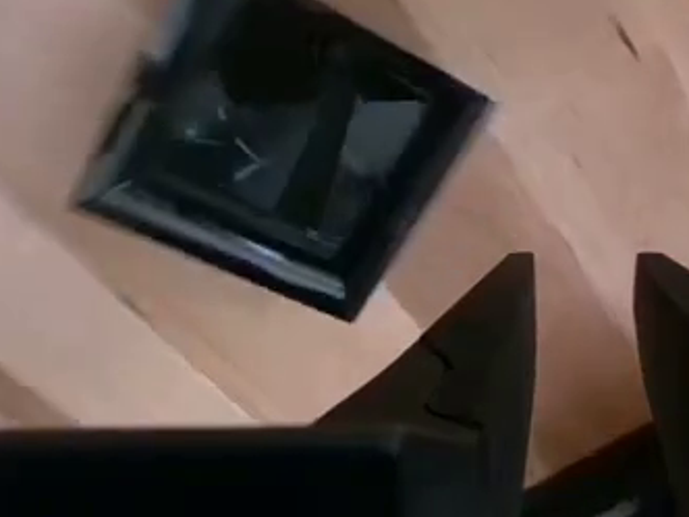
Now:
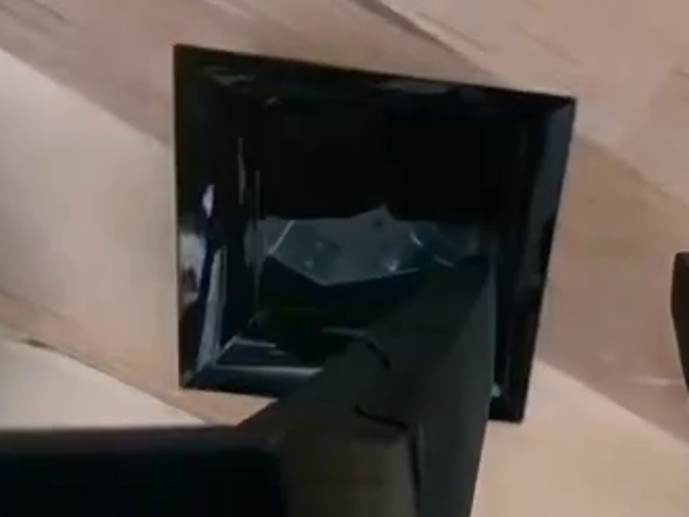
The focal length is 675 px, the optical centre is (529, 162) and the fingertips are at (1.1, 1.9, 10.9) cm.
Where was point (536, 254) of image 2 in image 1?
[416, 201]
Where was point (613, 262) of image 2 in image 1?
[466, 227]
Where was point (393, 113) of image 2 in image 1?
[353, 54]
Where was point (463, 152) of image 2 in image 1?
[394, 108]
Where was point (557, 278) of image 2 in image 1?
[424, 227]
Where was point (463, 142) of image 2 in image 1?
[397, 100]
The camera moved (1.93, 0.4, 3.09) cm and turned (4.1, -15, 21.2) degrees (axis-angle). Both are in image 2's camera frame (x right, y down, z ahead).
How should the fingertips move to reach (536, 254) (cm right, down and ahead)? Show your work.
Same point in image 1: (416, 201)
Lens distortion: small
Without the rotation = (416, 201) rotated by (-4.1, 15, -21.2) degrees = (621, 254)
Disparity in x = 621 - 536 = 85 px
Pixels from centre = 621 - 529 = 92 px
Depth = (focal length * move right - pixels from centre * move ahead) / disparity = (675 * 1.93 - 92 * 3.09) / 85 = (1302.75 - 284.28) / 85 = 1018.47 / 85 = 12.0 cm
Right of the camera = (x - centre x) * depth / focal length = (536 - 529) * 12.0 / 675 = 0.1 cm
Down from the camera = (y - centre y) * depth / focal length = (254 - 162) * 12.0 / 675 = 1.6 cm
Offset = (right, down, depth) - fingertips = (0.1, 1.6, 12.0) - (1.1, 1.9, 10.9) = (-1.0, -0.3, 1.1) cm
Would closing now pinch that exact spot? maybe
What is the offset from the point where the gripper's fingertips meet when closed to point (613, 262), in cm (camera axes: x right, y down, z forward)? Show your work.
Same point in image 1: (466, 227)
Lens distortion: small
Without the rotation = (466, 227) rotated by (-4.1, 15, -21.2) degrees = (678, 263)
Disparity in x = 678 - 613 = 65 px
Pixels from centre = 678 - 529 = 149 px
Depth = (focal length * move right - pixels from centre * move ahead) / disparity = (675 * 1.93 - 149 * 3.09) / 65 = (1302.75 - 460.41) / 65 = 842.34 / 65 = 13.0 cm
Right of the camera = (x - centre x) * depth / focal length = (613 - 529) * 13.0 / 675 = 1.6 cm
Down from the camera = (y - centre y) * depth / focal length = (262 - 162) * 13.0 / 675 = 1.9 cm
Offset = (right, down, depth) - fingertips = (1.6, 1.9, 13.0) - (1.1, 1.9, 10.9) = (0.5, 0.0, 2.1) cm
Would closing now pinch that exact spot? no
